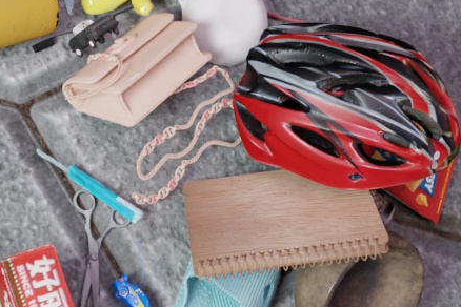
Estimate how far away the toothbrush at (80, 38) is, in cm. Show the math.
Edge pixels: (34, 52), (132, 8)
Physical size parallel to the image plane: about 13.4 cm
Size in the image = sqrt((132 - 34)^2 + (52 - 8)^2) = 107 px
Focal length: about 970 px
Depth = focal length * physical size / size in the image = 970 * 13.4 / 107 = 121.5 cm
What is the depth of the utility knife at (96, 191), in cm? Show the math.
Edge pixels: (38, 150), (139, 221)
Physical size parallel to the image plane: about 14.5 cm
Size in the image = sqrt((139 - 38)^2 + (221 - 150)^2) = 123 px
Depth = focal length * physical size / size in the image = 970 * 14.5 / 123 = 114.3 cm
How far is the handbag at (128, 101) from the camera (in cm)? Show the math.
Edge pixels: (89, 56), (178, 185)
Physical size parallel to the image plane: about 19.2 cm
Size in the image = sqrt((178 - 89)^2 + (185 - 56)^2) = 157 px
Depth = focal length * physical size / size in the image = 970 * 19.2 / 157 = 118.6 cm
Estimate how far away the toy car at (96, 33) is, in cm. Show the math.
Edge pixels: (71, 52), (115, 17)
Physical size parallel to the image plane: about 6.8 cm
Size in the image = sqrt((115 - 71)^2 + (52 - 17)^2) = 56 px
Depth = focal length * physical size / size in the image = 970 * 6.8 / 56 = 117.8 cm
